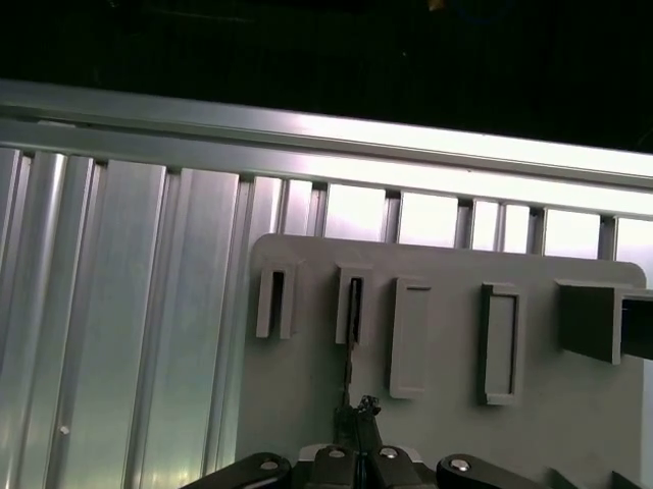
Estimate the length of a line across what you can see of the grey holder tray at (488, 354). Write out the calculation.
Physical size ≈ 20.7 cm
Edges: (245, 345), (641, 377)
Size in pixels = sqrt((641 - 245)^2 + (377 - 345)^2) = 397 px
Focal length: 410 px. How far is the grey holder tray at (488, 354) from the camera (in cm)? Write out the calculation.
Depth = focal length * physical size / size in pixels = 410 * 20.7 / 397 = 21.4 cm
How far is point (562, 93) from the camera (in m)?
0.954
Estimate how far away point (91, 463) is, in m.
0.206
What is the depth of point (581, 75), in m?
0.961
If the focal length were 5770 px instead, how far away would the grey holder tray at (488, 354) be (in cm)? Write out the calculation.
Depth = focal length * physical size / size in pixels = 5770 * 20.7 / 397 = 300.9 cm
